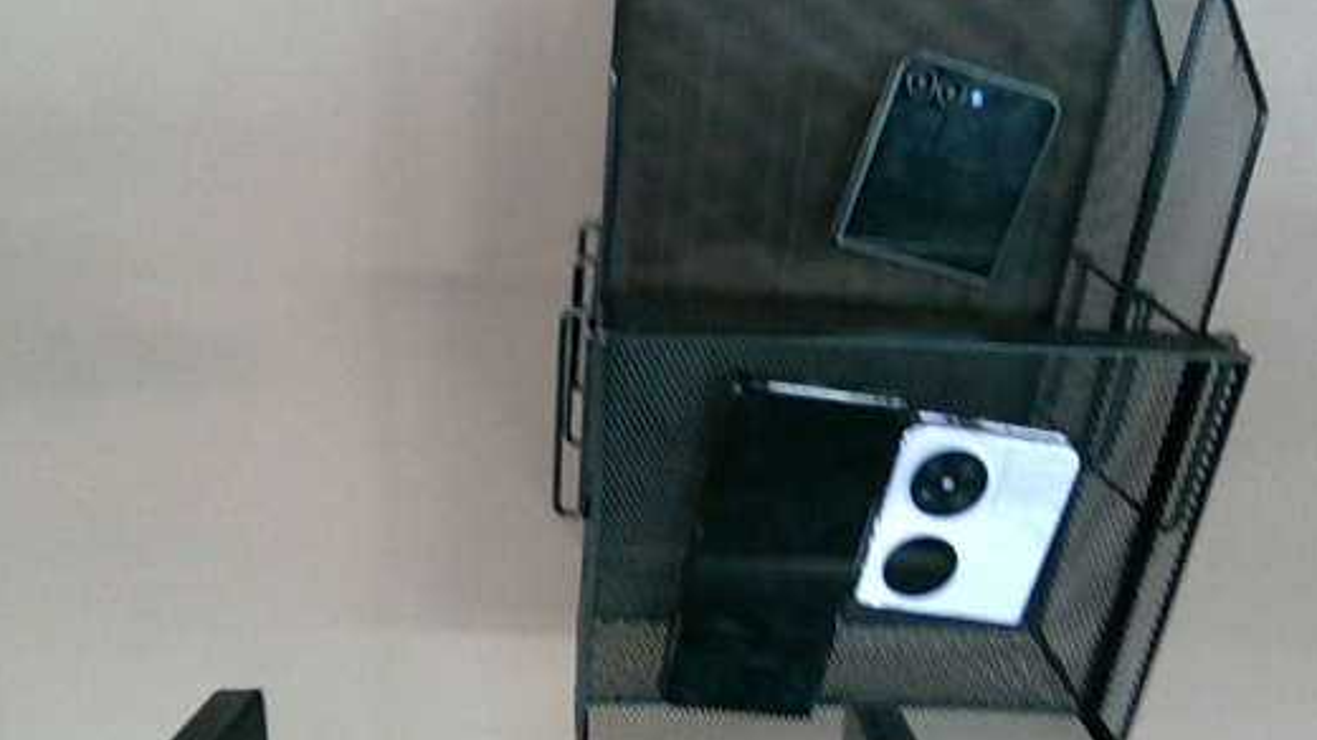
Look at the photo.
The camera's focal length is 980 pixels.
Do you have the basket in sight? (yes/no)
yes

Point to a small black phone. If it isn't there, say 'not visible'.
(951, 165)

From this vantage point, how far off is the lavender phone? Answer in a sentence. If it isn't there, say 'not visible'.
It's about 39.9 cm away.

